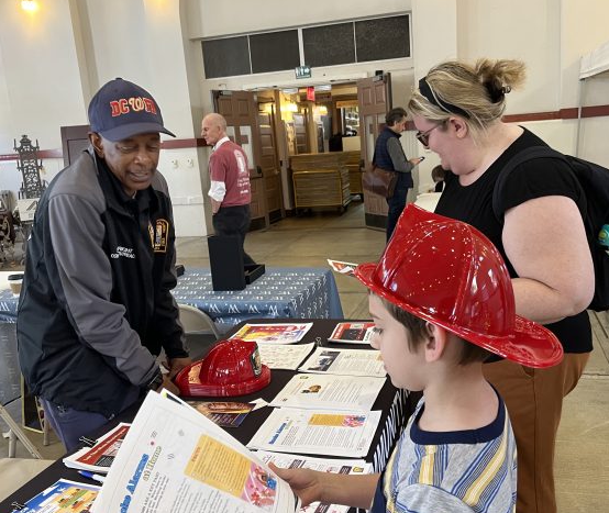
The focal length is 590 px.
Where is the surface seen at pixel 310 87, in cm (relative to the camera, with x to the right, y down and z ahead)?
(10, -280, 988)

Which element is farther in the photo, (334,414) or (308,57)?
(308,57)

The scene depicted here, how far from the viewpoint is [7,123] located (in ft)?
35.9

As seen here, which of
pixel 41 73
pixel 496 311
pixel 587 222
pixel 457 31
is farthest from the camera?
pixel 41 73

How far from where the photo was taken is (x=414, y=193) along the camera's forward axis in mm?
8934

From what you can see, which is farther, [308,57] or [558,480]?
[308,57]

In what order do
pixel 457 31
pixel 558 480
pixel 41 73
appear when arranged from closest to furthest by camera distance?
pixel 558 480 < pixel 457 31 < pixel 41 73

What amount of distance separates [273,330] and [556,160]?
1262mm

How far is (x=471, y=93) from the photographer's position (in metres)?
1.45

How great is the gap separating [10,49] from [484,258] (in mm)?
11185

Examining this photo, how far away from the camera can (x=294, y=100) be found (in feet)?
40.9

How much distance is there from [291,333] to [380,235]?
643cm

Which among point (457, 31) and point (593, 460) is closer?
point (593, 460)

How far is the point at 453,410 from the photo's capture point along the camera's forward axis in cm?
90

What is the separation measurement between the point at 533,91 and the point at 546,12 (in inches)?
39.0

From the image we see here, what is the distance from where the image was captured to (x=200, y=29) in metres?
9.39

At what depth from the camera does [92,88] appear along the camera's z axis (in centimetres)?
1011

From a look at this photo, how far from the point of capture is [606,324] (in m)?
4.40

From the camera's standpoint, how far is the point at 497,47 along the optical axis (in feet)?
26.4

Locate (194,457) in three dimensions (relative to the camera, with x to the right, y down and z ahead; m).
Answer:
(-0.16, 0.29, 0.84)

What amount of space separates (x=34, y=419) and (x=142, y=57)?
7.72m

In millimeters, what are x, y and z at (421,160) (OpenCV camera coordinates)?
(1517, -1238, 7716)

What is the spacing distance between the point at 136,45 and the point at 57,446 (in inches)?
318
